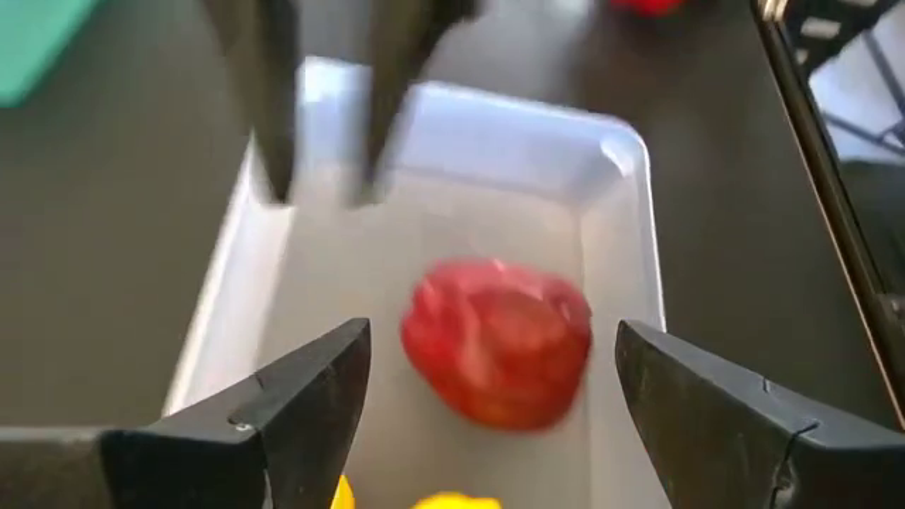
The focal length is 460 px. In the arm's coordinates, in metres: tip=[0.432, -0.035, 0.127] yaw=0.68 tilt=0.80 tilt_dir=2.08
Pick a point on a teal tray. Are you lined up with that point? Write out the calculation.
Teal tray: at (30, 28)
Spot straight below the gripper: (433, 408)
Gap right in the picture ≈ -0.221 m
Gap up in the picture ≈ 0.183 m
Picture right, in the arm's axes = (cos(yaw), sin(yaw)) = (cos(0.68), sin(0.68)) = (0.778, 0.629)
Picture up, in the arm's axes = (-sin(yaw), cos(yaw)) = (-0.629, 0.778)
Move = gap right * picture right + gap up * picture up = -0.221 * (0.778, 0.629) + 0.183 * (-0.629, 0.778) = (-0.287, 0.003) m
Goal = tip + move = (0.432, -0.035) + (-0.287, 0.003) = (0.145, -0.032) m
Length of the move = sqrt((-0.287)^2 + 0.003^2) = 0.287 m
Lined up (within 0.02 m)? 0.287 >= 0.02, so no
